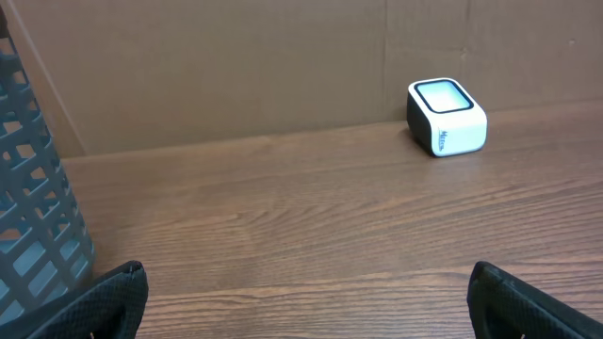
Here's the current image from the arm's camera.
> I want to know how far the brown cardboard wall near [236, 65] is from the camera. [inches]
22.6 in
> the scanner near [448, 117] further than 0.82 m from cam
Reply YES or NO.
NO
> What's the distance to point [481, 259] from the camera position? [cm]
30.3 cm
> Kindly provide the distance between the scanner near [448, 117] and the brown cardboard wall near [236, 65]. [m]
0.381 m
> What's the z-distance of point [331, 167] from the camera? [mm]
490 mm
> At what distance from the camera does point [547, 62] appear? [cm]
57.0 cm
